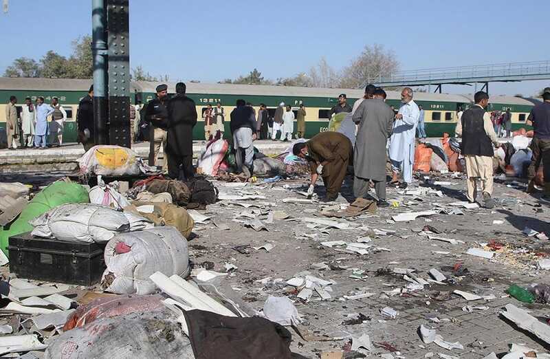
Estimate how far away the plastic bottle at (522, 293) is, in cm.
548.4
